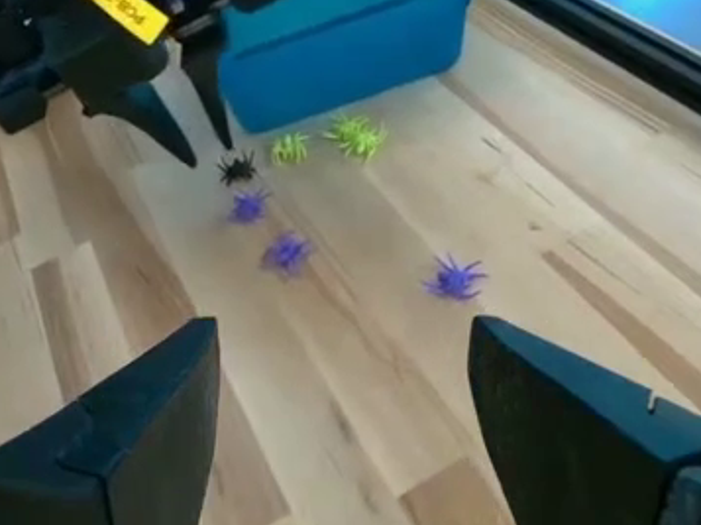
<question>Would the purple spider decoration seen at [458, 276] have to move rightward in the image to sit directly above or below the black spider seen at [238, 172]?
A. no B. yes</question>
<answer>A. no</answer>
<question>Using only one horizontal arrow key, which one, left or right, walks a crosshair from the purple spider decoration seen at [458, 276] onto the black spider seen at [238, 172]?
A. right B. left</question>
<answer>B. left</answer>
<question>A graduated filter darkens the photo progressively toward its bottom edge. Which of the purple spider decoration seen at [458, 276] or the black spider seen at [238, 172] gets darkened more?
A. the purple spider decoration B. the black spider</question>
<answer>A. the purple spider decoration</answer>
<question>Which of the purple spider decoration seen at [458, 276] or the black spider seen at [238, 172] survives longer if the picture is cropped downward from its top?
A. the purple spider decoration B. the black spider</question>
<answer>A. the purple spider decoration</answer>
